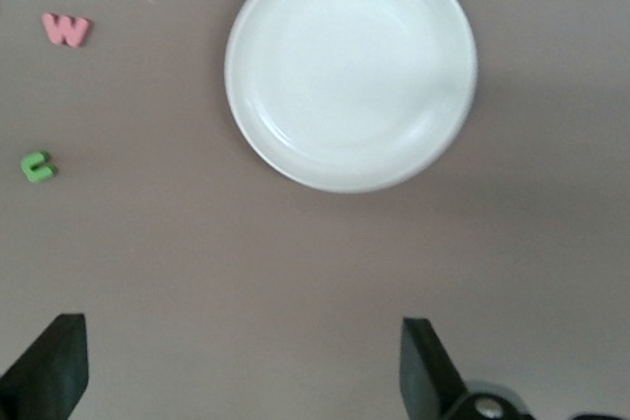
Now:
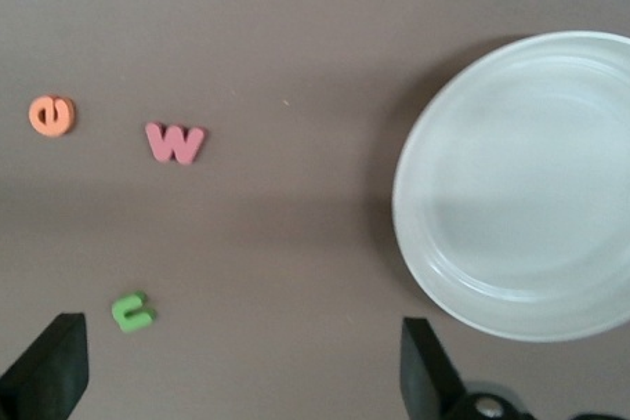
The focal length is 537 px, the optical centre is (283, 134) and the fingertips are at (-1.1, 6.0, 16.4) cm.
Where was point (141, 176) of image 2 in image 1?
[41, 56]
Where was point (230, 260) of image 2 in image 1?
[111, 126]
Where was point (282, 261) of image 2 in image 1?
[151, 129]
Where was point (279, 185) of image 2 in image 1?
[147, 67]
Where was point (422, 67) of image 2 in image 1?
out of view
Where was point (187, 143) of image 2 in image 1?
[75, 30]
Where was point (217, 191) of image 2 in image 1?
[100, 70]
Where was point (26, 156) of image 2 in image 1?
out of view
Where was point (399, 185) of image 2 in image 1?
[230, 66]
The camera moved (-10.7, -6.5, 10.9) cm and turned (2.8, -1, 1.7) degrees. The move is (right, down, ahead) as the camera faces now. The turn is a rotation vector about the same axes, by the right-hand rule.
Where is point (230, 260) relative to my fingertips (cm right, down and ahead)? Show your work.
Match in image 1: (111, 126)
Lens distortion: small
Without the rotation = (111, 126) rotated by (-2.8, 1, -1.7) degrees = (121, 157)
Disparity in x = 121 − 230 = -109 px
Pixels from centre = 121 − 283 = -162 px
Depth = (focal length × move right − pixels from centre × move ahead) ÷ disparity = (537 × (-10.7) − (-162) × 10.9) ÷ (-109) = (-5745.9 − (-1765.8)) ÷ (-109) = -3980.1 ÷ (-109) = 36.5 cm
Right of the camera = (x − centre x) × depth ÷ focal length = (230 − 283) × 36.5 ÷ 537 = -3.6 cm
Down from the camera = (y − centre y) × depth ÷ focal length = (260 − 134) × 36.5 ÷ 537 = 8.6 cm
From the fingertips = (right, down, depth) − fingertips = (-3.6, 8.6, 36.5) − (-1.1, 6.0, 16.4) = (-2.5, 2.6, 20.1) cm
If I closed now, would that point be between the fingertips? no
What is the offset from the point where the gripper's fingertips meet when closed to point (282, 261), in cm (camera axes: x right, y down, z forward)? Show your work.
Match in image 1: (151, 129)
Lens distortion: small
Without the rotation = (151, 129) rotated by (-2.8, 1, -1.7) degrees = (161, 159)
Disparity in x = 161 − 282 = -121 px
Pixels from centre = 161 − 283 = -122 px
Depth = (focal length × move right − pixels from centre × move ahead) ÷ disparity = (537 × (-10.7) − (-122) × 10.9) ÷ (-121) = (-5745.9 − (-1329.8)) ÷ (-121) = -4416.1 ÷ (-121) = 36.5 cm
Right of the camera = (x − centre x) × depth ÷ focal length = (282 − 283) × 36.5 ÷ 537 = -0.1 cm
Down from the camera = (y − centre y) × depth ÷ focal length = (261 − 134) × 36.5 ÷ 537 = 8.6 cm
From the fingertips = (right, down, depth) − fingertips = (-0.1, 8.6, 36.5) − (-1.1, 6.0, 16.4) = (1.0, 2.6, 20.1) cm
If I closed now, would that point be between the fingertips? no
